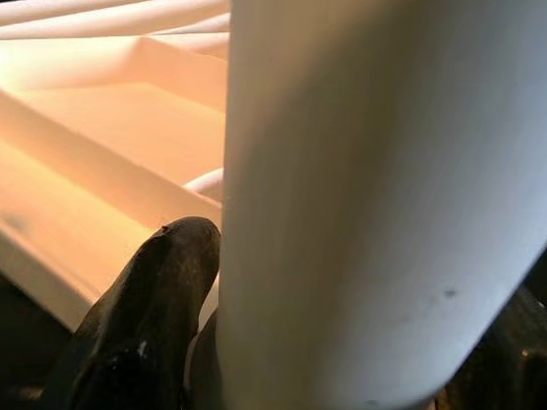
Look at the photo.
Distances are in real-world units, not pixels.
- pixel (197,219) → pixel (162,253) length: 1.9 centimetres
- pixel (197,219) or pixel (227,361) in front: pixel (227,361)
- depth to pixel (233,394): 6.5 centimetres
- deeper of pixel (104,297) and pixel (17,238): pixel (17,238)
- pixel (202,331) depth: 7.4 centimetres
- pixel (162,253) depth value: 7.3 centimetres
- distance pixel (202,331) to pixel (227,361): 1.1 centimetres
